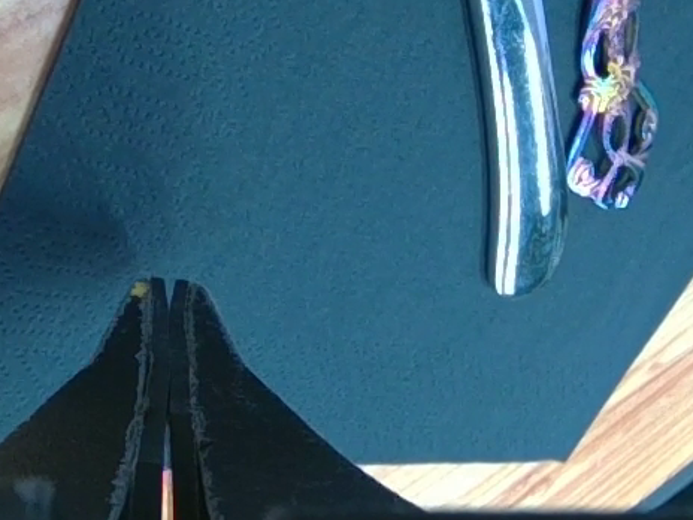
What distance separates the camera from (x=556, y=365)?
0.861 feet

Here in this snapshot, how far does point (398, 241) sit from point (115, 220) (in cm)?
6.5

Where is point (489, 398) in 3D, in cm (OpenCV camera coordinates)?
(3.3, 3.4, 25.2)

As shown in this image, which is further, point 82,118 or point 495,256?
point 495,256

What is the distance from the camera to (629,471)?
0.33m

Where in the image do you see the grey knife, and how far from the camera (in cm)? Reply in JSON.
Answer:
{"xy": [508, 62], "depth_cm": 18.0}

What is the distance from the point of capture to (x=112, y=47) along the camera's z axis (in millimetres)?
132

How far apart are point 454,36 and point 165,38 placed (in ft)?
0.19

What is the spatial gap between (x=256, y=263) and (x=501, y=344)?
0.280 ft

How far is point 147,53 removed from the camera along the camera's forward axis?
136 mm

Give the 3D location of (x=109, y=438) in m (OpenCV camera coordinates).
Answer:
(-0.021, 0.016, 0.085)

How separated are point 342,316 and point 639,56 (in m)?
0.08

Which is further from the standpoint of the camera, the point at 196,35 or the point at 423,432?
the point at 423,432

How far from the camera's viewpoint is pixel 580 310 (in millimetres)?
253

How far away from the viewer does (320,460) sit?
8.4 cm

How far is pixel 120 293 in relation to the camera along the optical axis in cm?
16.0

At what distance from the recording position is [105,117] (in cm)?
13.8

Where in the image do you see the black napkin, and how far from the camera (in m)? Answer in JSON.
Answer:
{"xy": [283, 84], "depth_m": 0.156}

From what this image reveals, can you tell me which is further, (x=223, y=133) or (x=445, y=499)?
(x=445, y=499)
